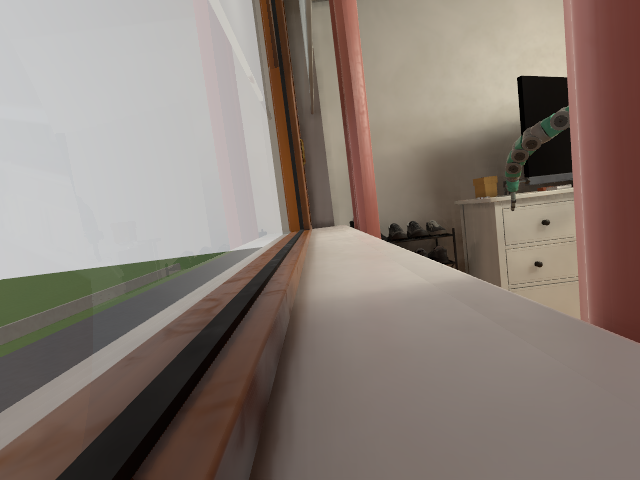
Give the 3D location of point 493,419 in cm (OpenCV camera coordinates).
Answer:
(6.2, 6.4, 12.1)

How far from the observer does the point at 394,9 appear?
237.6 centimetres

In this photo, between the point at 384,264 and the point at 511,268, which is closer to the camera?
the point at 384,264

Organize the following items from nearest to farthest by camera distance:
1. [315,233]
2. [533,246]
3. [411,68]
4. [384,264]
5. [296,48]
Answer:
1. [384,264]
2. [315,233]
3. [296,48]
4. [533,246]
5. [411,68]

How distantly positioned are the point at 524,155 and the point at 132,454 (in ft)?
6.089

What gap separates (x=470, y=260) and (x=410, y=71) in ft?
4.563

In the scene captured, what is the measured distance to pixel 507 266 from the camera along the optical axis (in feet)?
6.295

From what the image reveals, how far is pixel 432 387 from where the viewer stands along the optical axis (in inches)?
5.74

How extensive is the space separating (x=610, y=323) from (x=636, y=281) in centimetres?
3.6

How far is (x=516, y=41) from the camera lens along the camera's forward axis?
2402mm

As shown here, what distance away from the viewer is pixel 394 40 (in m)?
2.392

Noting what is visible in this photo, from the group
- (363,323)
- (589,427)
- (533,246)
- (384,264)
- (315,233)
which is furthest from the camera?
(533,246)

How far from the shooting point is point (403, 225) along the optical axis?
98.24 inches

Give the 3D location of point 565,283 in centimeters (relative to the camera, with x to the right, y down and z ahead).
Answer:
(139.4, 24.7, 193.0)

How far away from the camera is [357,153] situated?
1.591m

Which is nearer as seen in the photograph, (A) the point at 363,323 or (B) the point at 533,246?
(A) the point at 363,323

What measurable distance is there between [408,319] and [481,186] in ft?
6.930

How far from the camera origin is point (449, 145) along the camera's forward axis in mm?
2454

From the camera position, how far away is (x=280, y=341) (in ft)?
0.680

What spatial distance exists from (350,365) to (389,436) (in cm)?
5.8

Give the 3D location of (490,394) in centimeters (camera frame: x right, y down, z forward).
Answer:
(6.8, 6.2, 13.6)

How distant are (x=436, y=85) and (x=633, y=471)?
2.706 m
